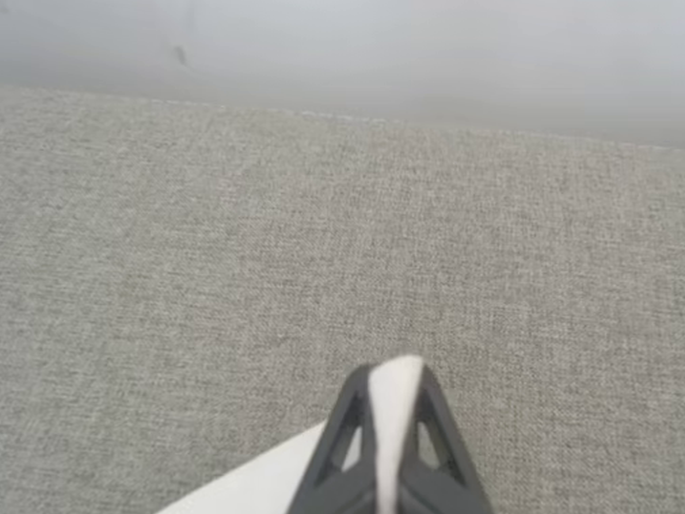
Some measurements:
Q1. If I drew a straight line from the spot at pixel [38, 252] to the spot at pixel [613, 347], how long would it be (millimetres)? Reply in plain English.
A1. Best guess: 139 millimetres.

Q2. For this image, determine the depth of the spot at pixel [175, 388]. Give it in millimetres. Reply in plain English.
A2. Roughly 145 millimetres from the viewpoint.

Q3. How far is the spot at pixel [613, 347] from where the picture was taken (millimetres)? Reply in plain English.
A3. About 138 millimetres from the camera.

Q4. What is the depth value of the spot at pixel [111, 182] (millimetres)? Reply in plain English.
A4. About 188 millimetres from the camera.

